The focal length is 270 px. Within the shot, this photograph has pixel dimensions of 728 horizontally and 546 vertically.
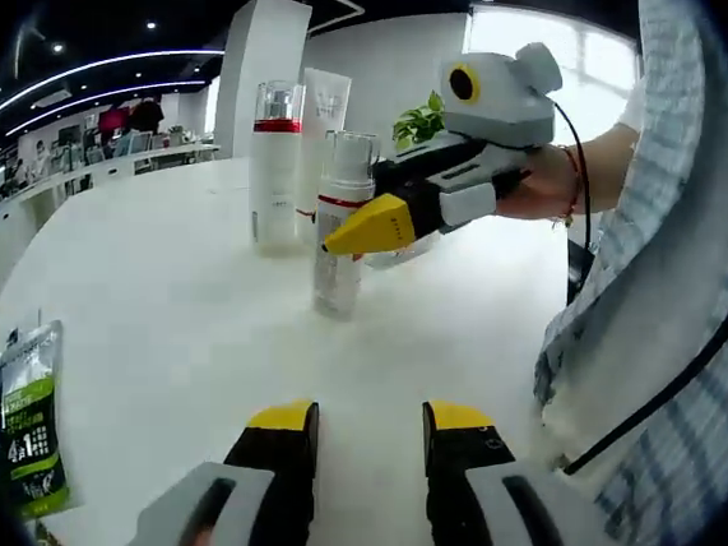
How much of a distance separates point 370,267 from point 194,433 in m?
0.209

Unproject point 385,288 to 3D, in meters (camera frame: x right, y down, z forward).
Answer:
(0.019, 0.014, 0.232)

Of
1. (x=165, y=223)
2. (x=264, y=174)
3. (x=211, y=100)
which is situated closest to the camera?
(x=264, y=174)

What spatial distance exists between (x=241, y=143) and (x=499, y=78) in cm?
267.5

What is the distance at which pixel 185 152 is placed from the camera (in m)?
1.810

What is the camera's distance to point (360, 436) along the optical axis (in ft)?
0.366

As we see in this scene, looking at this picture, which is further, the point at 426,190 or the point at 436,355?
the point at 436,355

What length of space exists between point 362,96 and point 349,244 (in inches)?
115.93

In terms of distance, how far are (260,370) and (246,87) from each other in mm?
2725

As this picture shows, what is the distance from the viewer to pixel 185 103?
11.814ft

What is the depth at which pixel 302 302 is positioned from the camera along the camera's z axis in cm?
19.8

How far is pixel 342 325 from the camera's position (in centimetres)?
18.2

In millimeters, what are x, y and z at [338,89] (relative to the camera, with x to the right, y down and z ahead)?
(-26, -189, 231)

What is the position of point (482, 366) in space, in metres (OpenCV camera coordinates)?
(0.080, 0.063, 0.161)

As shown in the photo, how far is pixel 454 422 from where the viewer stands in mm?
87

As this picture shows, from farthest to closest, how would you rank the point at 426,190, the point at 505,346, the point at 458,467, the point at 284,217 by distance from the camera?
the point at 284,217 → the point at 505,346 → the point at 426,190 → the point at 458,467

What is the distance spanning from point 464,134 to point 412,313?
5.66 inches

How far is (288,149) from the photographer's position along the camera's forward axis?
0.703 feet

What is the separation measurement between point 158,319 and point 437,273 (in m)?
0.257

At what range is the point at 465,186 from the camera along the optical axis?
136 mm

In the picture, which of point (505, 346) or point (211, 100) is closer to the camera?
point (505, 346)

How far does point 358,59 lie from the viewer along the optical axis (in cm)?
229.7

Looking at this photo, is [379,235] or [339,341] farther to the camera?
[339,341]
